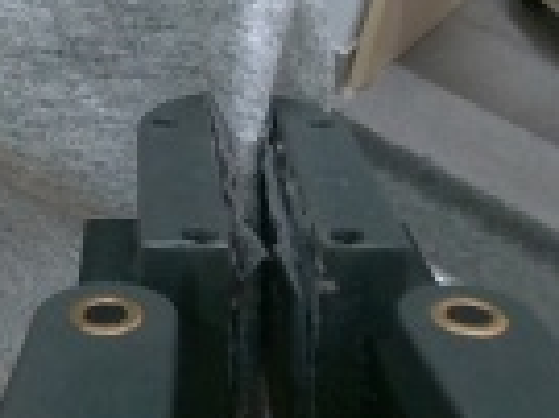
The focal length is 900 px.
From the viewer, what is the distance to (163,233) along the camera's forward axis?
78mm

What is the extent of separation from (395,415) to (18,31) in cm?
5.9

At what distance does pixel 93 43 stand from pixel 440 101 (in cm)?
155.5

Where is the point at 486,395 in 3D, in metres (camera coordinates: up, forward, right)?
(-0.012, 0.064, 0.013)

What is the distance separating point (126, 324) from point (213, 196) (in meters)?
0.020

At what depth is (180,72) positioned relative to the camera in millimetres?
103

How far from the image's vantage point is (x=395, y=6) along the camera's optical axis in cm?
152.6

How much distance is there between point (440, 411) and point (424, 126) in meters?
1.519

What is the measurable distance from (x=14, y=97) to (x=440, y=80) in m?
1.602

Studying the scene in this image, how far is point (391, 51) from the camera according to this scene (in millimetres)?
1637

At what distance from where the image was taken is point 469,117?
5.242 ft

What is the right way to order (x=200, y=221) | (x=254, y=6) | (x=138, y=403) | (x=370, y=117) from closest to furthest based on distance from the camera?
(x=138, y=403), (x=200, y=221), (x=254, y=6), (x=370, y=117)

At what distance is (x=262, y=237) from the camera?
0.308ft

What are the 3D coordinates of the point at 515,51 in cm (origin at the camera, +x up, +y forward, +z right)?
(30.5, 177.2, 44.6)

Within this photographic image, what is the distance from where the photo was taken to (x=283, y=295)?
87 millimetres

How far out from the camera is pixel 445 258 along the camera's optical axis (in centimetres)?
134.5

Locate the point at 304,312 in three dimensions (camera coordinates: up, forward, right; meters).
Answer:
(-0.009, 0.082, 0.002)

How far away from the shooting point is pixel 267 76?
0.102 meters

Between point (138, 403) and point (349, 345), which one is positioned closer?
point (138, 403)

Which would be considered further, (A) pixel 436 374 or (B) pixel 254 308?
(B) pixel 254 308

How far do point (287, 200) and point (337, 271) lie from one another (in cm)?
1.4

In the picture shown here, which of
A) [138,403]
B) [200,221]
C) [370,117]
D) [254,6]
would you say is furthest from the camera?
[370,117]
